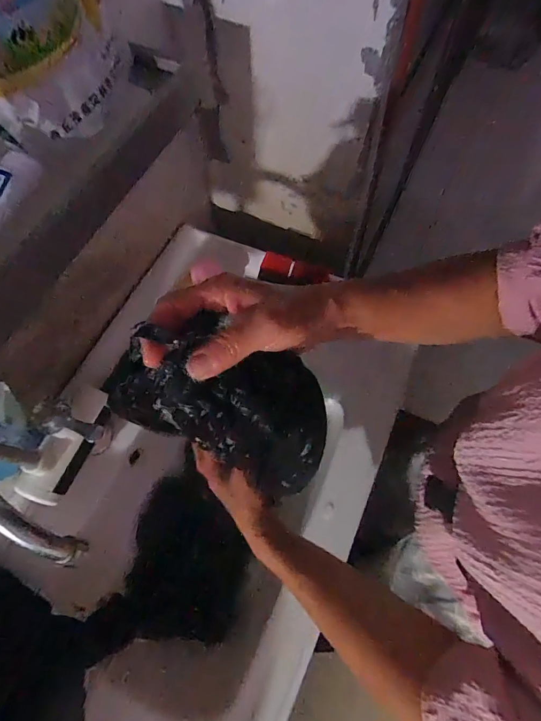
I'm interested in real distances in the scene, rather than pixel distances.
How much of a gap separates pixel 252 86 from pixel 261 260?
0.251 metres

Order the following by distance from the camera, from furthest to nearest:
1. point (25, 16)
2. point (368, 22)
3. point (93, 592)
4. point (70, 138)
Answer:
point (93, 592) → point (368, 22) → point (70, 138) → point (25, 16)

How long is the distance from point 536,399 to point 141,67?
1.573 ft

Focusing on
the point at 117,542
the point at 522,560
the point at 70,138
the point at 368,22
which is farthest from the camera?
the point at 117,542

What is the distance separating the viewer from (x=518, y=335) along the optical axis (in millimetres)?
363

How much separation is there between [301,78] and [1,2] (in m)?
0.342

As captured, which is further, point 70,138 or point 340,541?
point 340,541

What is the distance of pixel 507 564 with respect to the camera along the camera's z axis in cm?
25.6

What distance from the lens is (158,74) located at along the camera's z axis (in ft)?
1.318

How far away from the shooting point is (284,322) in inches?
10.79

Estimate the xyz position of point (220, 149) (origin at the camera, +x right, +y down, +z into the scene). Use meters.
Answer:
(-0.083, -0.350, 0.631)

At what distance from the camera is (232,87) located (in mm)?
520

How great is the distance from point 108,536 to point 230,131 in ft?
2.079

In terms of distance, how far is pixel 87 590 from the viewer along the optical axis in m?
0.501

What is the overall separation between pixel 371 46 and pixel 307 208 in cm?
26.0

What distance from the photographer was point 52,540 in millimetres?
316

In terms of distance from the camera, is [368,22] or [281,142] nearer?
[368,22]

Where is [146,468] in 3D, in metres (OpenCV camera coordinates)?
(-0.195, 0.170, 0.601)

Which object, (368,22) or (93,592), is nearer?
(368,22)

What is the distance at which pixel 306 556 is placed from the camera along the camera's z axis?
39.6 centimetres

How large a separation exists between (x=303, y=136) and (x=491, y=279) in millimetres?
378

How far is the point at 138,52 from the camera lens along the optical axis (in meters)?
0.391

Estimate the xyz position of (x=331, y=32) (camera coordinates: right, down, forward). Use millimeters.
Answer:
(69, -369, 428)
